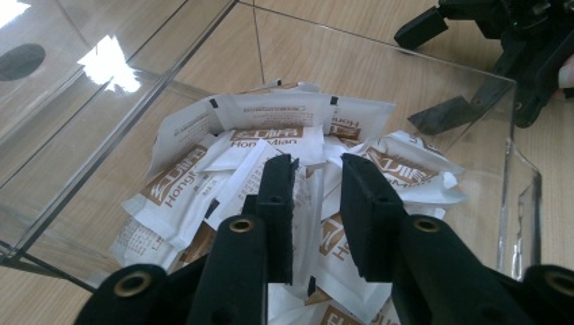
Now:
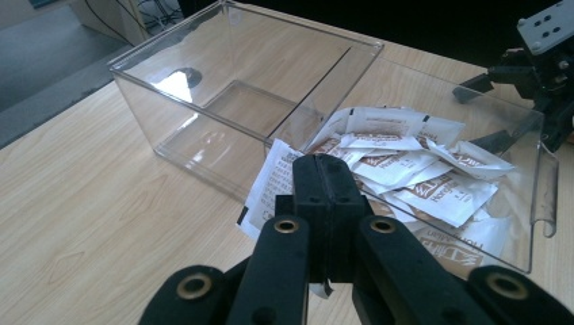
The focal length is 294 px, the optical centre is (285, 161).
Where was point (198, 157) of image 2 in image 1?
out of view
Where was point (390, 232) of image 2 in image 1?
on the gripper
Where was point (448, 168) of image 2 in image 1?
hidden
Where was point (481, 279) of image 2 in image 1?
on the gripper
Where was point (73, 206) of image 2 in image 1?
out of view
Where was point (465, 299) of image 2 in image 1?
on the gripper
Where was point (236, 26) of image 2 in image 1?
out of view
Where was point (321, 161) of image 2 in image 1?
moved
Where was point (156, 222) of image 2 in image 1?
out of view
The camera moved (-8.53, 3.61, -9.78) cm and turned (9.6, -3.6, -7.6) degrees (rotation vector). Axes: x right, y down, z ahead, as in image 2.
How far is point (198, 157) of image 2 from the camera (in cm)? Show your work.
Same point in image 1: out of view, so can't triangulate
Depth by eye ≈ 26.8 cm
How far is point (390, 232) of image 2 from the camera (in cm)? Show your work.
Same point in image 1: it moves with the camera, so can't triangulate
Depth by eye ≈ 7.1 cm
